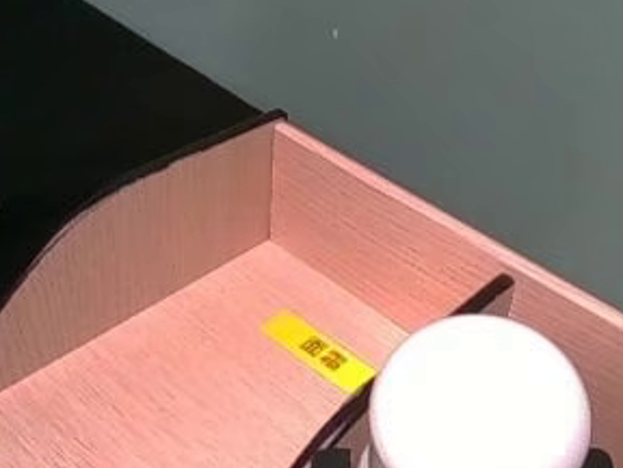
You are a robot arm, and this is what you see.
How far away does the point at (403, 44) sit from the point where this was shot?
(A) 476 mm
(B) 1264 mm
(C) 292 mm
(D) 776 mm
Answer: A
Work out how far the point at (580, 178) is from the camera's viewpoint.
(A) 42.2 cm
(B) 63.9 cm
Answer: A
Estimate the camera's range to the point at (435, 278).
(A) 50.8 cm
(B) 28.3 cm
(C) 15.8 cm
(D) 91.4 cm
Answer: B
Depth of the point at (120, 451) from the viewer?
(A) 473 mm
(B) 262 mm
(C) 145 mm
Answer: B
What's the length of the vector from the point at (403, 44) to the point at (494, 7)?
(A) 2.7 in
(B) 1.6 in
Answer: A
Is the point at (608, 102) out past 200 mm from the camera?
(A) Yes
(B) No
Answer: A
